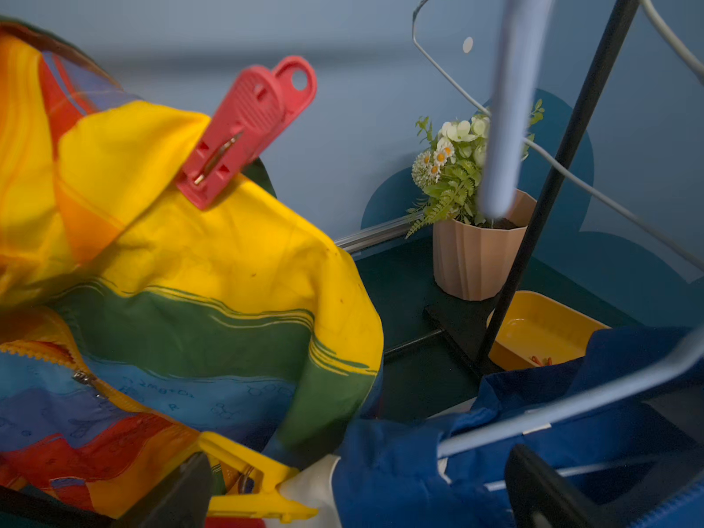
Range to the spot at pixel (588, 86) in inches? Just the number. 10.1
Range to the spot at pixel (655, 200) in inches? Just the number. 21.4
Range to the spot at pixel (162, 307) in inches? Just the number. 6.3
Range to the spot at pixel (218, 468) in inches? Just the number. 6.6
